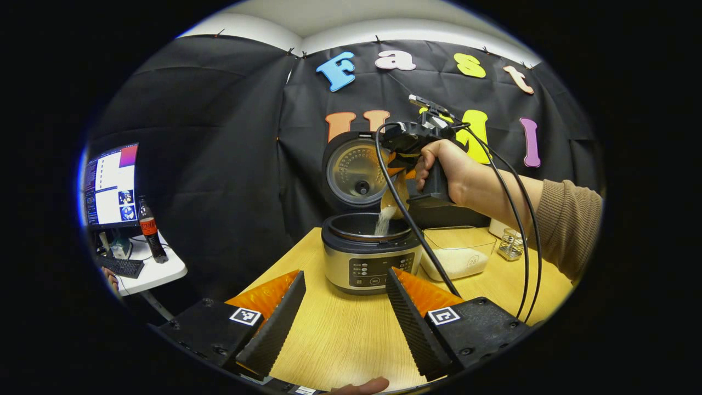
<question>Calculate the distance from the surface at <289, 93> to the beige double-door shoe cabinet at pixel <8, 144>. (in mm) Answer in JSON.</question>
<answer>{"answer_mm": null}</answer>
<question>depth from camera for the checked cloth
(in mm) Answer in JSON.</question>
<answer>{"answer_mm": null}</answer>
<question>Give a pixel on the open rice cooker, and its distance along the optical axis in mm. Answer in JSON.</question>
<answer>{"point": [369, 258], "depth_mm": 266}</answer>
